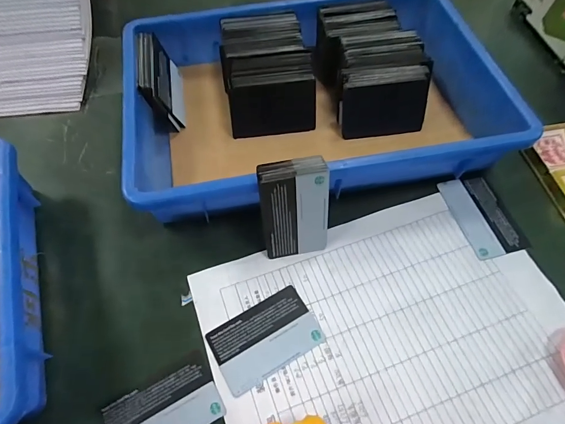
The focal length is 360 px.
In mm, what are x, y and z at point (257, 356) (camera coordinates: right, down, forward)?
(-20, 115, 279)

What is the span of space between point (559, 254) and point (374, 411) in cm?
22.3

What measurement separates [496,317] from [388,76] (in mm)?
245

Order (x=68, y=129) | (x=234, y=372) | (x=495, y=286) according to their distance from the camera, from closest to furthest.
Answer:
(x=234, y=372) → (x=495, y=286) → (x=68, y=129)

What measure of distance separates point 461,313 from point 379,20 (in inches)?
12.65

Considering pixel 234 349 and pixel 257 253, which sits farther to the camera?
pixel 257 253

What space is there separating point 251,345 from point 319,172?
0.486ft

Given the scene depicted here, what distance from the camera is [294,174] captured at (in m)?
0.272

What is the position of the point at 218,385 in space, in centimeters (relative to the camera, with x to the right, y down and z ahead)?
(-4.9, 13.3, 26.6)

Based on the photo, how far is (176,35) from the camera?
399 mm

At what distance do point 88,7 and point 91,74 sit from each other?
0.309 feet

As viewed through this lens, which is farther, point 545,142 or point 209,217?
point 545,142

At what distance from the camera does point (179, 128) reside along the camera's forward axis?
383mm

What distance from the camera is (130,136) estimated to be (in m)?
0.310

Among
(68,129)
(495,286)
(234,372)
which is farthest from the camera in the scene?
(68,129)

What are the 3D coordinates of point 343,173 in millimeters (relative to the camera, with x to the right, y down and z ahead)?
(52, -32, 308)

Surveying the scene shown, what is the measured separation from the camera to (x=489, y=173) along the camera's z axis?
371 millimetres

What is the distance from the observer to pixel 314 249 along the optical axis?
1.064 ft

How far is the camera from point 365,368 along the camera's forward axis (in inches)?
10.95

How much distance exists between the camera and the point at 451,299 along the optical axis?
1.012ft

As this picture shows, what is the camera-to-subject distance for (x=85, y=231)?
1.079ft

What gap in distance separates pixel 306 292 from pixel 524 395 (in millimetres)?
177

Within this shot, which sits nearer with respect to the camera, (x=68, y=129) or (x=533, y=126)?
(x=533, y=126)
